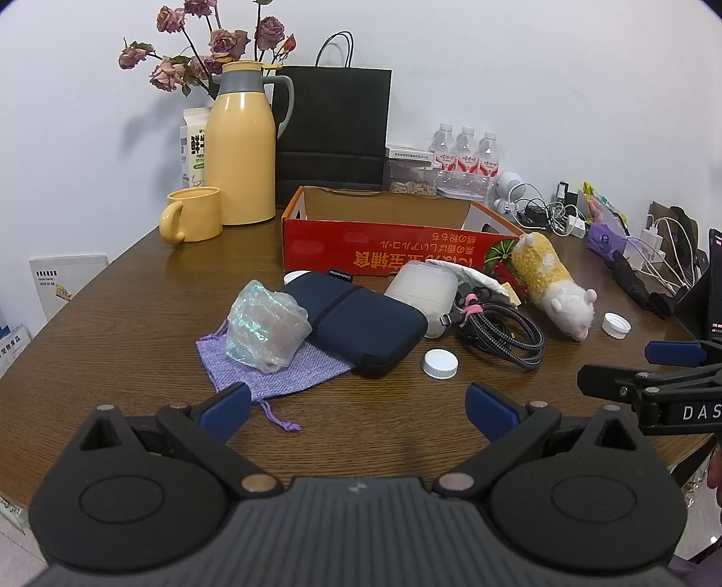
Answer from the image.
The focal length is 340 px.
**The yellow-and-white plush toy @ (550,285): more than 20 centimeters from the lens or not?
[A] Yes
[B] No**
[A]

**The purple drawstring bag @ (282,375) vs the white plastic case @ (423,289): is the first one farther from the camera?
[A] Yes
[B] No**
[B]

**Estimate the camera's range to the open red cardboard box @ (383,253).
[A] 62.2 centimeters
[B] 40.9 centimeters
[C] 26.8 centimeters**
[B]

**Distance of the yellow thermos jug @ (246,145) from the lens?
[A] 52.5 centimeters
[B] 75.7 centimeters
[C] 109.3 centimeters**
[A]

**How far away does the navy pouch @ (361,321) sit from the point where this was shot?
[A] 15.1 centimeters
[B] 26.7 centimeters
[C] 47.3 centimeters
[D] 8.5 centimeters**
[B]

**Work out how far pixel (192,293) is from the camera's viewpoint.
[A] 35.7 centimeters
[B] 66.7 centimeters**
[A]

